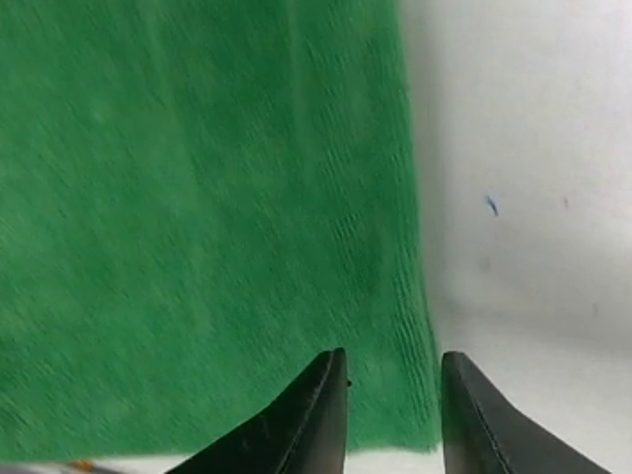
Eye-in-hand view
Tell me how far into the scene pixel x=486, y=232 sits, measured from the camera. 189 mm.
In this picture, how far from the camera is pixel x=335, y=189? 180 mm.
Can you tell how far pixel x=317, y=239 is from the camera? 186 mm.
Less than 73 mm between the lens and pixel x=460, y=63? No.
Estimate the camera's range to pixel x=73, y=202. 201 mm.
Depth of pixel x=600, y=182 from the viewer? 177 mm.
What depth does the camera see pixel x=385, y=398 at? 198 mm.
